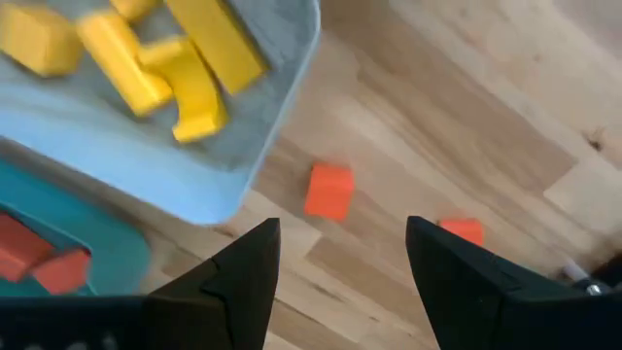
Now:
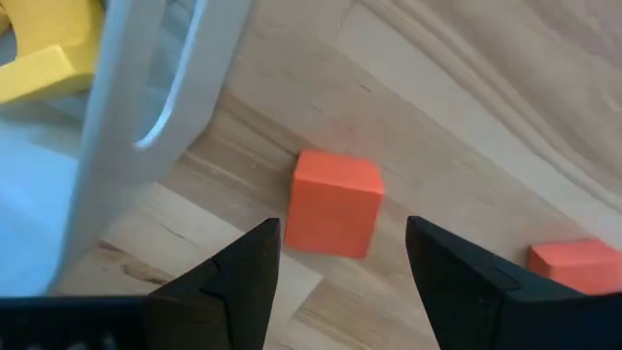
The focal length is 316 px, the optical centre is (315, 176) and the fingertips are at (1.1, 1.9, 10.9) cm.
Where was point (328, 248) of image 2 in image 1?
[326, 217]
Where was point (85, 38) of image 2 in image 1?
[215, 108]
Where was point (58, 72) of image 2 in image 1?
[208, 127]
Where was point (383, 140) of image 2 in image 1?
[356, 160]
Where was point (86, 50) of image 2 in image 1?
[217, 115]
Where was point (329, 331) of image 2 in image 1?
[326, 267]
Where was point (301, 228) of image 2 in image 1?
[313, 204]
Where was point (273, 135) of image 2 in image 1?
[301, 158]
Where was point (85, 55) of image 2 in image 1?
[219, 118]
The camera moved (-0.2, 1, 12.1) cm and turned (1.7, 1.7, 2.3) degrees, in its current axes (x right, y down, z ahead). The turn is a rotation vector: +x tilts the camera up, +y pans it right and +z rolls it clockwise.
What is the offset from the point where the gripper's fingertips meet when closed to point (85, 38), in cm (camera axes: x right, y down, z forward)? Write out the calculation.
Match in image 1: (215, 108)
Lens distortion: small
Corrected for the turn = (215, 108) rotated by (-1.7, -1.7, -2.3) degrees = (203, 121)
Parallax in x = 203 - 85 = 118 px
Pixels from centre = 203 - 315 = -112 px
Depth = (focal length * move right - pixels from centre * move ahead) / parallax = (316 * (-0.2) - (-112) * 12.1) / 118 = (-63.2 - (-1355.2)) / 118 = 1292 / 118 = 10.9 cm
Right of the camera: about -8.1 cm
Down from the camera: about -4.9 cm
Offset = (right, down, depth) - fingertips = (-8.1, -4.9, 10.9) - (1.1, 1.9, 10.9) = (-9.2, -6.8, 0.0) cm
Between the fingers? no
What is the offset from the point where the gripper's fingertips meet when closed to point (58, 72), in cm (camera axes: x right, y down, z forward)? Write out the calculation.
Match in image 1: (208, 127)
Lens distortion: small
Corrected for the turn = (208, 127) rotated by (-1.7, -1.7, -2.3) degrees = (196, 141)
Parallax in x = 196 - 58 = 138 px
Pixels from centre = 196 - 315 = -119 px
Depth = (focal length * move right - pixels from centre * move ahead) / parallax = (316 * (-0.2) - (-119) * 12.1) / 138 = (-63.2 - (-1439.9)) / 138 = 1376.7 / 138 = 10.0 cm
Right of the camera: about -8.3 cm
Down from the camera: about -3.3 cm
Offset = (right, down, depth) - fingertips = (-8.3, -3.3, 10.0) - (1.1, 1.9, 10.9) = (-9.4, -5.2, -0.9) cm
Between the fingers? no
